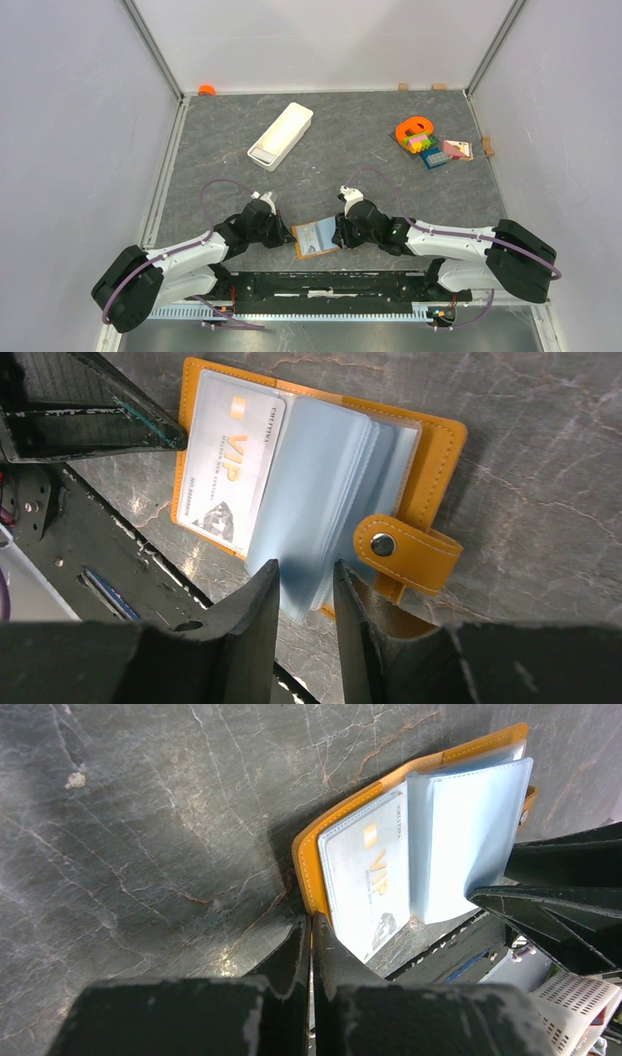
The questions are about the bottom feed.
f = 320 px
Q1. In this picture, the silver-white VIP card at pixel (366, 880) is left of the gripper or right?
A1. right

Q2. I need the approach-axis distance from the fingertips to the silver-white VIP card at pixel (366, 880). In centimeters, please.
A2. roughly 1.9 cm

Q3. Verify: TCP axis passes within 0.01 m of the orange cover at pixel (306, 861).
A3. no

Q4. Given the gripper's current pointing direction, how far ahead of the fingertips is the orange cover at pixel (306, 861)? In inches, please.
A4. roughly 0.3 in

